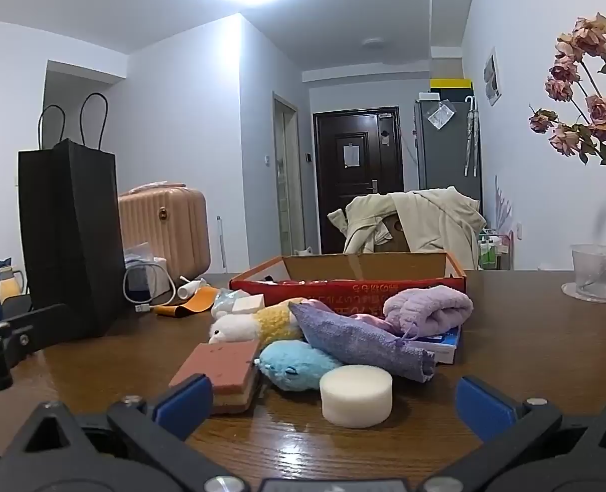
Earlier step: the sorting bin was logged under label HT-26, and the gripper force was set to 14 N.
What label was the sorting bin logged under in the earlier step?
The sorting bin was logged under label HT-26.
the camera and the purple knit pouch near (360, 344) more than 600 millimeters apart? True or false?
False
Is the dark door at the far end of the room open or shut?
The dark door is shut.
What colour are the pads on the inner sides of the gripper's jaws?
The pads are blue.
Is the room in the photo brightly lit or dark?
The room is brightly lit.
